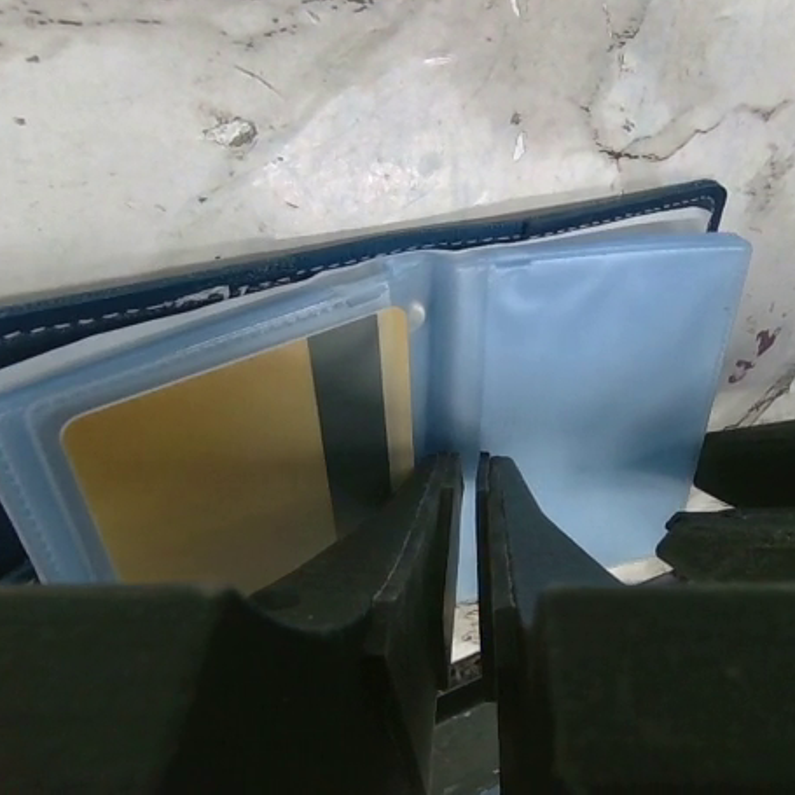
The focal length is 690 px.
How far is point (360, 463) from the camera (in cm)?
13.0
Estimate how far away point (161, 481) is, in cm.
10.8
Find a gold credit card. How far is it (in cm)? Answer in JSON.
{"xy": [221, 476], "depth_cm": 11.4}
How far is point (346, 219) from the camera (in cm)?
11.5
